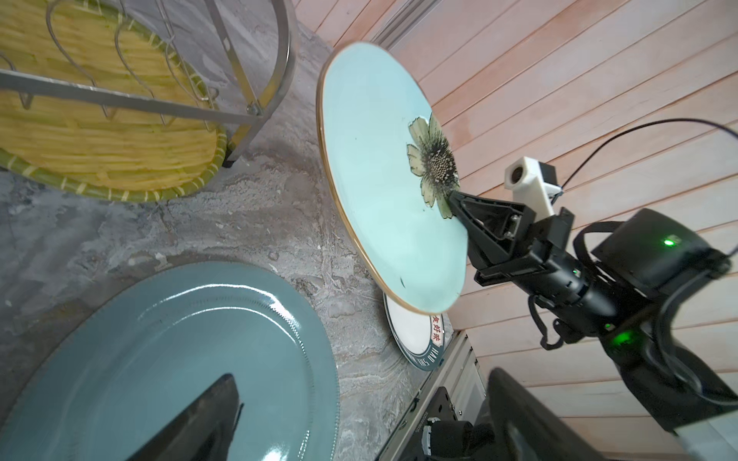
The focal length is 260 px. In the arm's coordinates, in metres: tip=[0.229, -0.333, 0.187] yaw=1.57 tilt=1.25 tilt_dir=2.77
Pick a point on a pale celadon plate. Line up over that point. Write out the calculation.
Pale celadon plate: pixel (379, 168)
Going straight down, the gripper lands at: (180, 414)
Error right in the image ~ 0.032 m
Error up in the image ~ 0.147 m
Image right, in the arm's axes = (cos(yaw), sin(yaw)) = (cos(1.57), sin(1.57)) = (0.001, 1.000)
Image up, in the arm's axes = (-sin(yaw), cos(yaw)) = (-1.000, 0.001)
Move = error right * image right + error up * image up = 0.032 * (0.001, 1.000) + 0.147 * (-1.000, 0.001) = (-0.147, 0.032) m
Goal = tip + move = (0.229, -0.333) + (-0.147, 0.032) = (0.082, -0.301) m
Distance to move = sqrt((-0.147)**2 + 0.032**2) = 0.150 m
Lined up already (within 0.02 m)? 0.150 >= 0.02, so no
